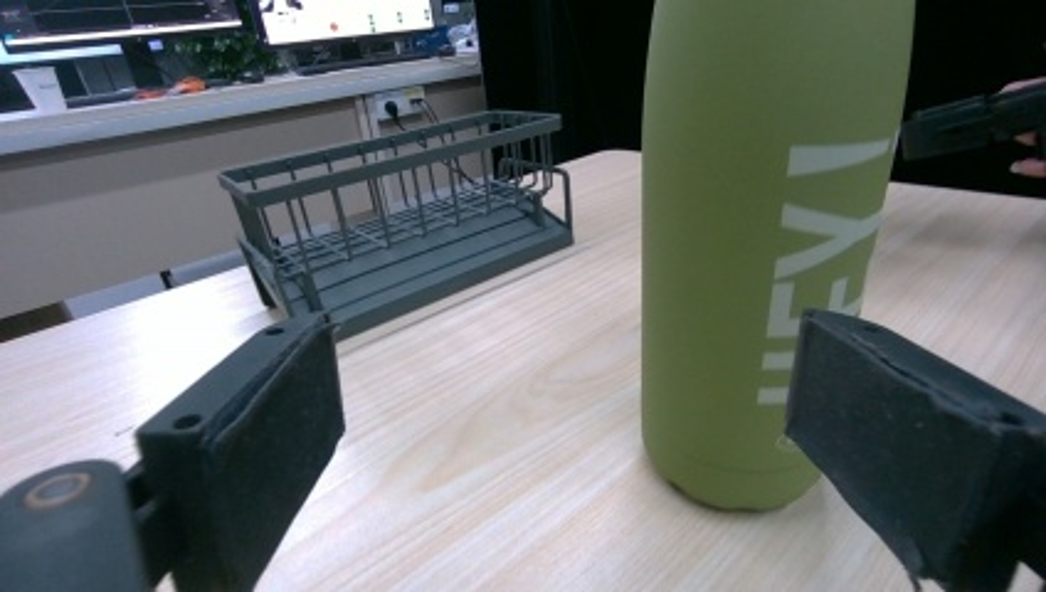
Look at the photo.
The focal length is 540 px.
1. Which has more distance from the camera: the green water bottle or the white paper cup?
The white paper cup.
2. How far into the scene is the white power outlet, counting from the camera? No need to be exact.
Around 67 inches.
